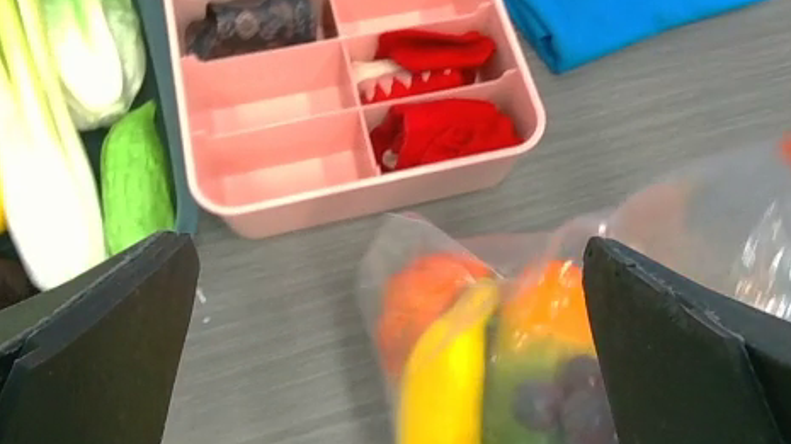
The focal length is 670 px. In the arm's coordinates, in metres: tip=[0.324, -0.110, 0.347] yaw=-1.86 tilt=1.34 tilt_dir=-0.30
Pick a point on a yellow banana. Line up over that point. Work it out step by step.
Yellow banana: at (441, 390)
Going straight down, the gripper lands at: (371, 417)
Gap right in the image ≈ 0.030 m
Gap up in the image ≈ -0.006 m (as if seen from straight overhead; perspective puts the point's pixel above the landing spot)
Image right, in the arm's axes = (cos(yaw), sin(yaw)) = (cos(-1.86), sin(-1.86)) = (-0.285, -0.958)
Image up, in the arm's axes = (-sin(yaw), cos(yaw)) = (0.958, -0.285)
Move = gap right × image right + gap up × image up = 0.030 × (-0.285, -0.958) + (-0.006) × (0.958, -0.285) = (-0.014, -0.027) m
Target = tip + move = (0.324, -0.110) + (-0.014, -0.027) = (0.310, -0.137) m
Length of the move = √((-0.014)² + (-0.027)²) = 0.030 m
Lined up already (within 0.02 m)? 0.030 ≥ 0.02, so no
